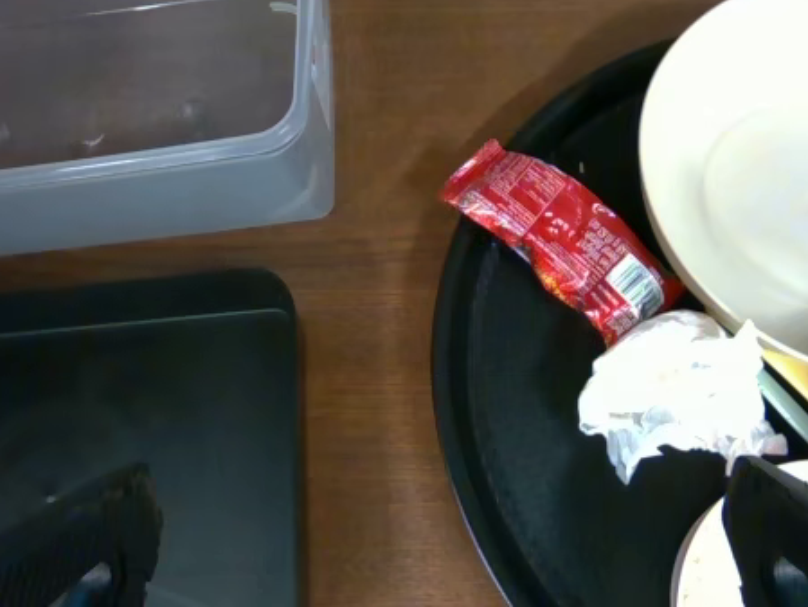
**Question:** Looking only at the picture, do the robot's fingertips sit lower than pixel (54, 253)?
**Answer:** Yes.

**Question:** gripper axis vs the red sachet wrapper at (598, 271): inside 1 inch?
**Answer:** No.

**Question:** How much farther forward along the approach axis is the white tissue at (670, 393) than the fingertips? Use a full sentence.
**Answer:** To be level with the white tissue at (670, 393), the gripper must still advance 5.2 inches.

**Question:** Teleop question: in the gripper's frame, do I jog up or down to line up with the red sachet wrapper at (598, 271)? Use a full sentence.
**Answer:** In the gripper's frame, the vertical direction toward the red sachet wrapper at (598, 271) is down.

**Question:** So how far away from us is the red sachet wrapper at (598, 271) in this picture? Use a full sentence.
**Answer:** The scene depth at the red sachet wrapper at (598, 271) is 10.7 inches.

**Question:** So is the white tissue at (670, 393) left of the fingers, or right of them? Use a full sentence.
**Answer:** Relative to the gripper, the white tissue at (670, 393) is on the right.

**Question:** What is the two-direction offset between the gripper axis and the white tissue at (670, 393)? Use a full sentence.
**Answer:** In the gripper frame, pointing the fingers straight at the white tissue at (670, 393) calls for a shift of 3.8 inches to the right and 3.1 inches down.

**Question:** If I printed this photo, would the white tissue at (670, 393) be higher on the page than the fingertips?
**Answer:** Yes.

